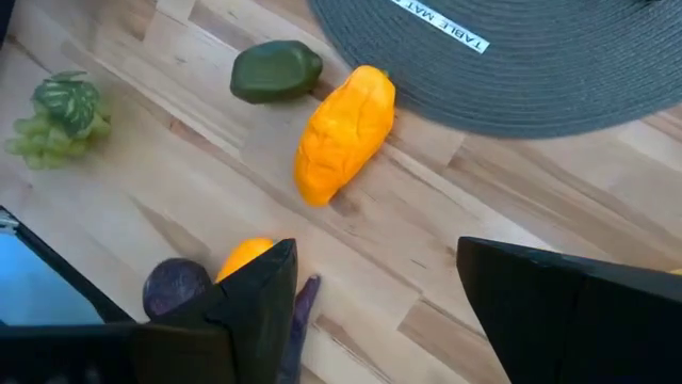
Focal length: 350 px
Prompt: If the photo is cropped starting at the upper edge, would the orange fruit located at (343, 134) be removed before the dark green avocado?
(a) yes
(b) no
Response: (b) no

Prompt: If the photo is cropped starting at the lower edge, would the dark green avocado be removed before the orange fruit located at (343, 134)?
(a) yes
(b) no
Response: (b) no

